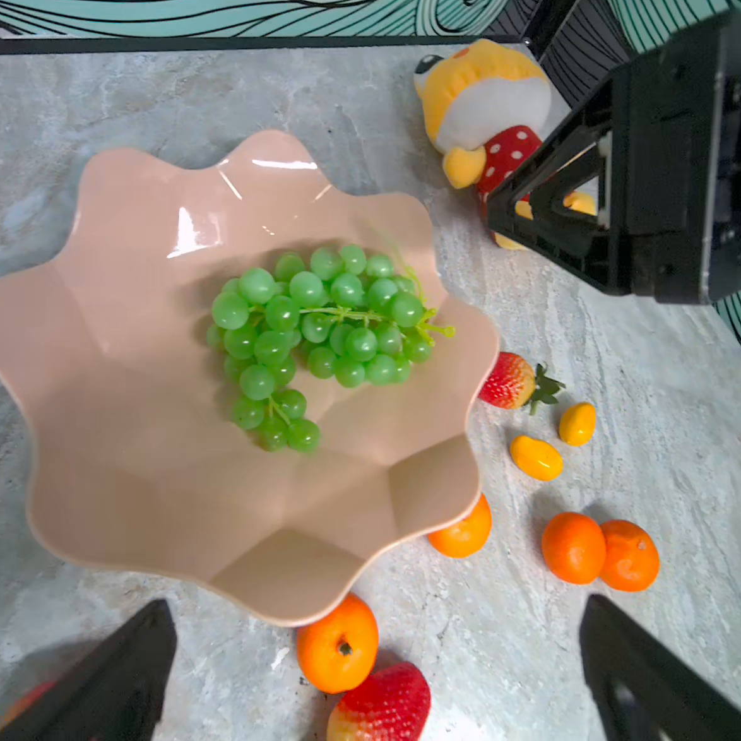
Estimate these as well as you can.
Operator: Suppose the yellow plush toy is slid to the right in the camera's view while the gripper stays still. Relative to the gripper, is the yellow plush toy moving away from it or toward it?
Robot: Away from it
Operator: To slide the yellow plush toy until it touches the tangerine near (x=339, y=642), which way, right or left, must the yellow plush toy be pushed as seen in the image?
Robot: Left
Operator: Subtracting the camera distance of the strawberry near (x=382, y=711) from that of the yellow plush toy, is the result positive or negative?
Robot: Positive
Operator: Would an on-camera flash light the yellow plush toy more strongly than the strawberry near (x=382, y=711)?
Robot: No
